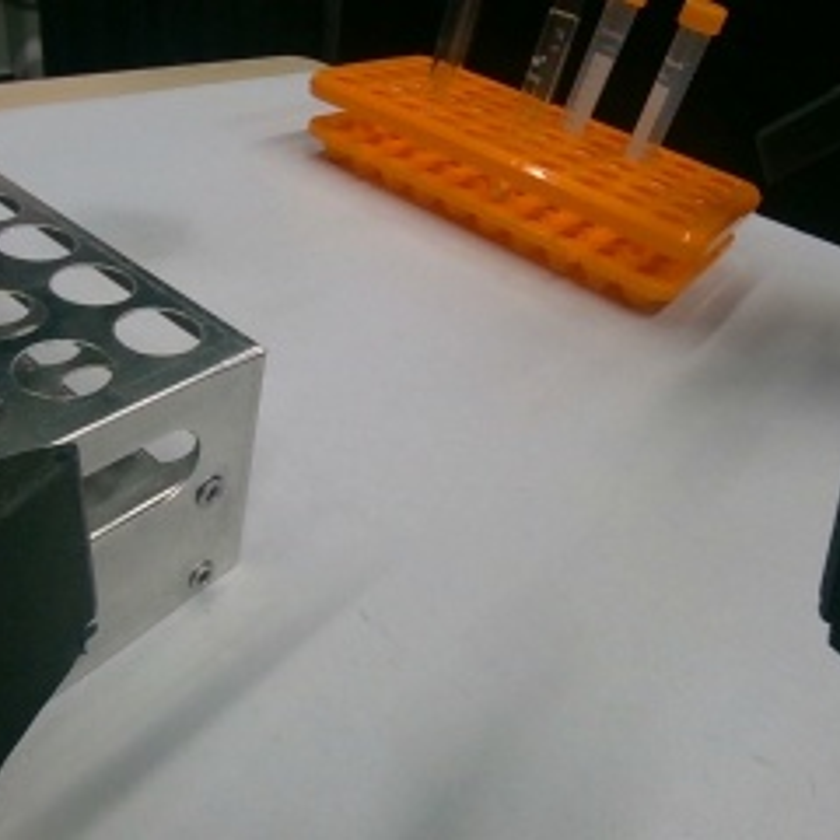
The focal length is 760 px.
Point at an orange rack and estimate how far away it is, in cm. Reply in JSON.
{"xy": [617, 218], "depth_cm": 36.6}
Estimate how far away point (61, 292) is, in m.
0.174
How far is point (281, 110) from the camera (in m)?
0.514
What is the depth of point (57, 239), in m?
0.191
